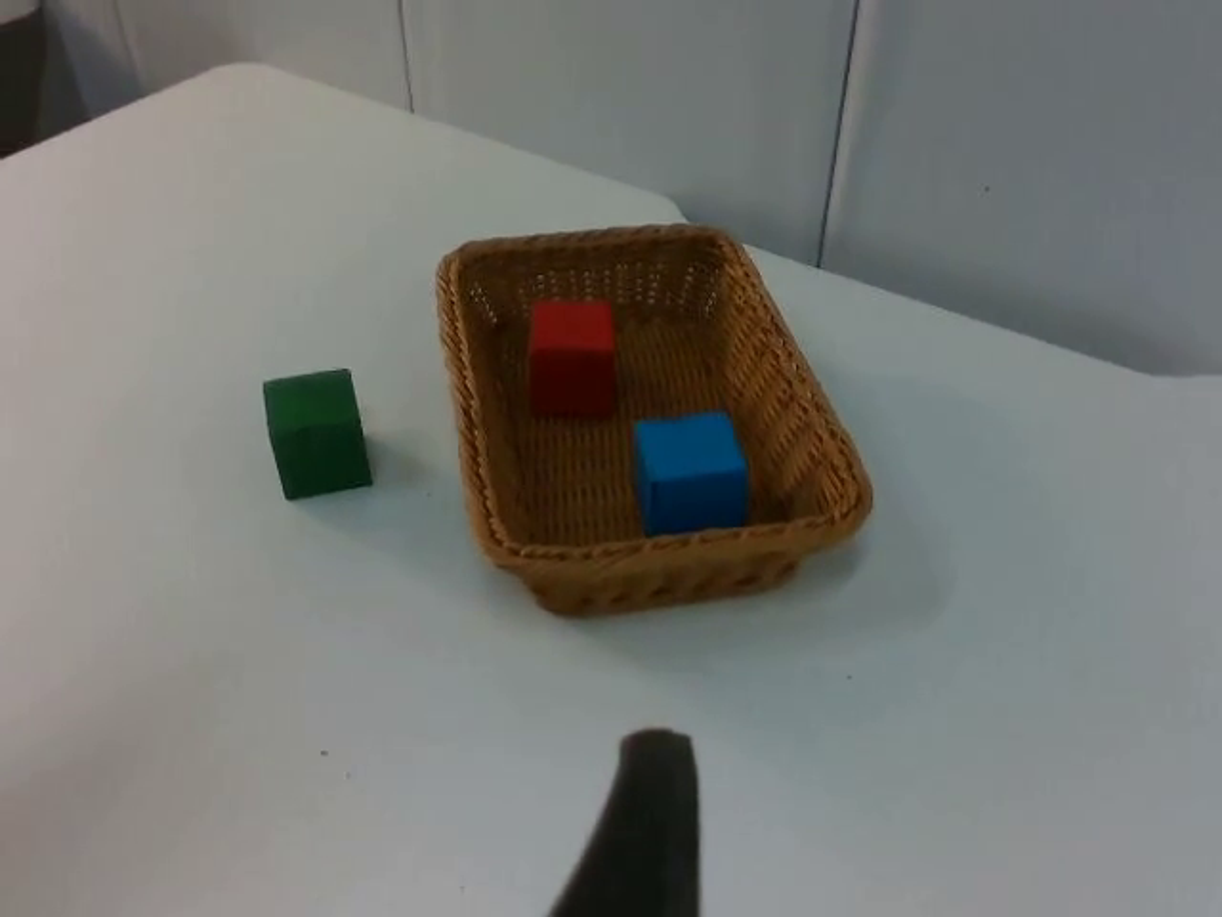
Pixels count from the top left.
Q: Would a sleeve tailored to the green cube located at (316, 430) be too loose on the basket located at (701, 335)?
A: no
Q: Listing the blue cube located at (690, 457) and the green cube located at (316, 430) by position from left to right, someone accidentally reversed the order. Which ended up first, the blue cube located at (690, 457) or the green cube located at (316, 430)?
A: the blue cube
Q: To approach the red cube located at (569, 333) from the side facing the green cube located at (316, 430), do I come in from the left or right, in the camera view?
A: left
Q: Would the basket located at (701, 335) overhang the gripper more than the green cube located at (316, 430) does?
A: yes
